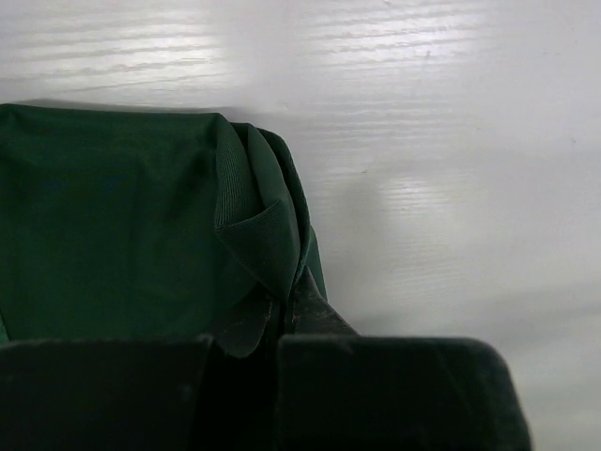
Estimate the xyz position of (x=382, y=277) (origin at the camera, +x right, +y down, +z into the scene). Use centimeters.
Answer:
(5.2, 3.0, 23.8)

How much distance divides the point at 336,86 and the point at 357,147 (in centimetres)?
3.3

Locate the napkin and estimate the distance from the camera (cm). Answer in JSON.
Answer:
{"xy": [114, 226], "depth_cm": 19.2}

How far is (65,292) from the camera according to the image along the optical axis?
0.665ft

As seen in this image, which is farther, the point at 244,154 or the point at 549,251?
the point at 549,251

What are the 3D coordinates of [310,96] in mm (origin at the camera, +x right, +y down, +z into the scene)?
(4, -67, 183)

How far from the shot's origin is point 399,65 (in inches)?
7.16

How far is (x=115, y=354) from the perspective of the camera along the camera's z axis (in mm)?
33

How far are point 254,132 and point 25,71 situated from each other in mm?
104

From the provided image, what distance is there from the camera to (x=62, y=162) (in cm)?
17.7

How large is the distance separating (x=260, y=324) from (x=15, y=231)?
17.3 cm

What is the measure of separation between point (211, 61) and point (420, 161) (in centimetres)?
12.1

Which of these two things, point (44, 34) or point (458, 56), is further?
point (458, 56)

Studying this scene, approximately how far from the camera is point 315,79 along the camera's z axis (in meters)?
0.180

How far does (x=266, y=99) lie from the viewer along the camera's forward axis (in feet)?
0.594

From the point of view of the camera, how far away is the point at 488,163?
212 mm

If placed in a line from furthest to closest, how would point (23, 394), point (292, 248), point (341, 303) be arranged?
point (341, 303)
point (292, 248)
point (23, 394)

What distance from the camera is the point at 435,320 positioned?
0.857ft
